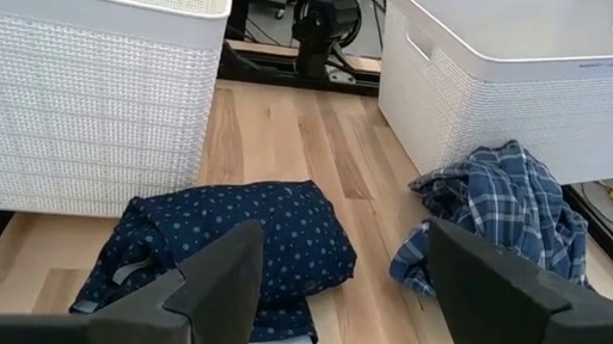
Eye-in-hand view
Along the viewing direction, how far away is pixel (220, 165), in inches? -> 20.3
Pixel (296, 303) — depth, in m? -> 0.351
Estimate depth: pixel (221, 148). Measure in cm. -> 54.3
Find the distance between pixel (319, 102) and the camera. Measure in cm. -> 70.9
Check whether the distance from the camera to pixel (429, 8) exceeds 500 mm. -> yes
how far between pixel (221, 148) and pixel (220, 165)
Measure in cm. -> 3.7
